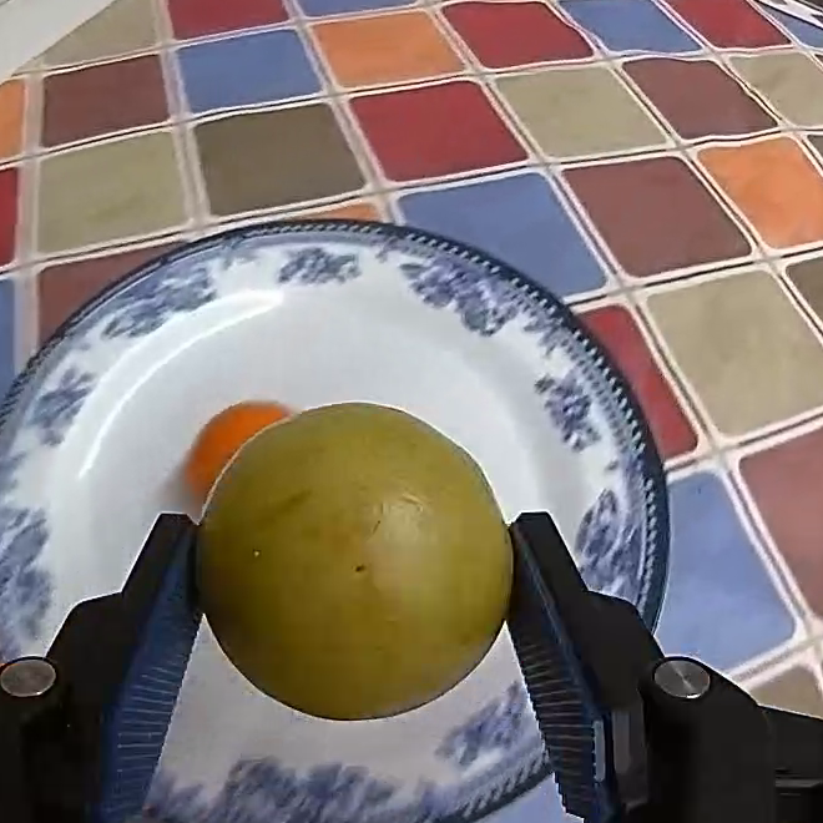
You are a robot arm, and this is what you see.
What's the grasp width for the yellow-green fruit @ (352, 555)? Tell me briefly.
4.3 cm wide.
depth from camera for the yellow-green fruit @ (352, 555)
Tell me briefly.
Roughly 9.2 cm.
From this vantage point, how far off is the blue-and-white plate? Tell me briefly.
27.6 cm from the camera.
